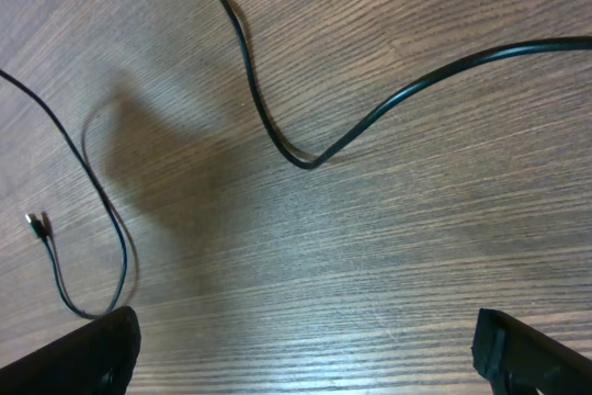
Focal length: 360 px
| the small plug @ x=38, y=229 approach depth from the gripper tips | 199mm |
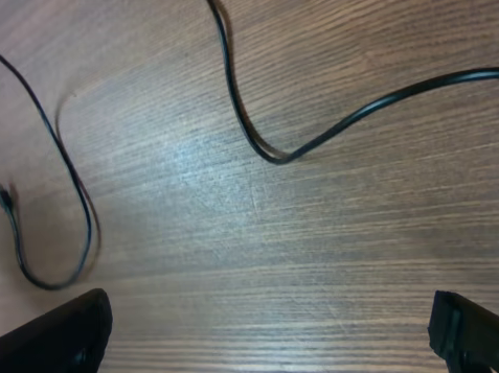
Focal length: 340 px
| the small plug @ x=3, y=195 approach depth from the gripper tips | 198mm |
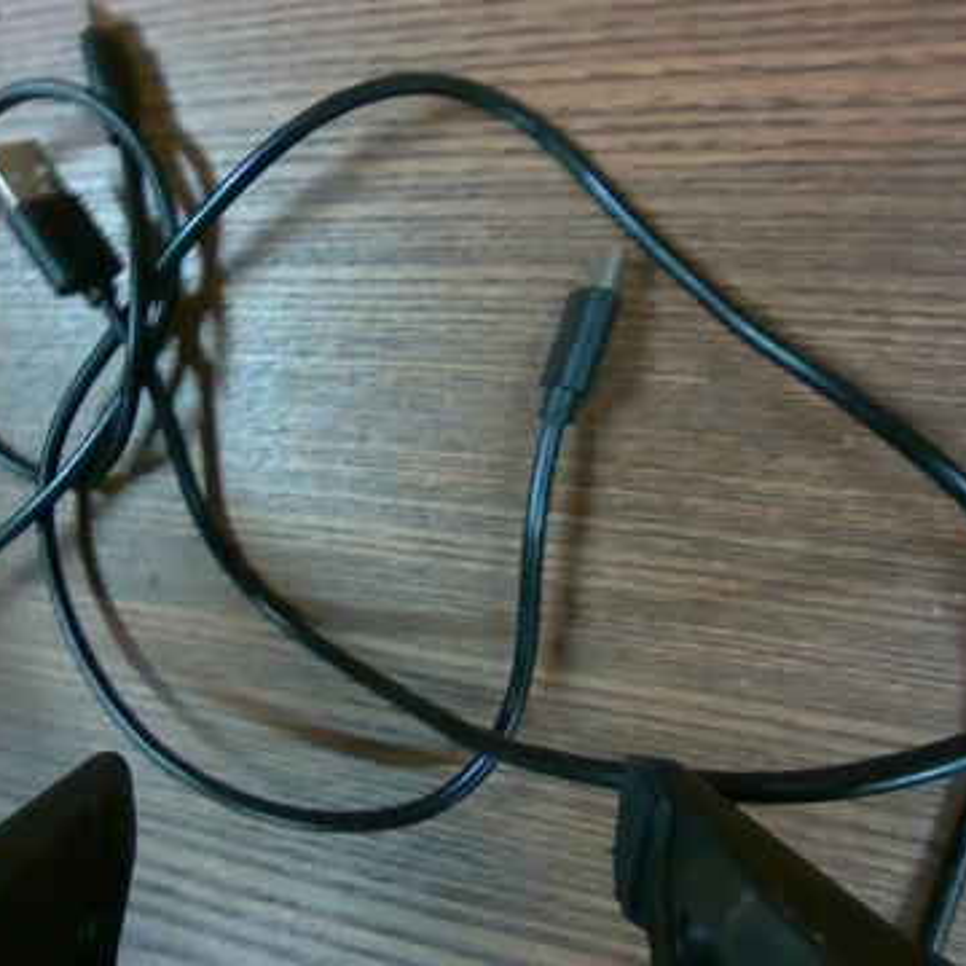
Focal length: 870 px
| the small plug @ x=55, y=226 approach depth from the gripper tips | 93mm |
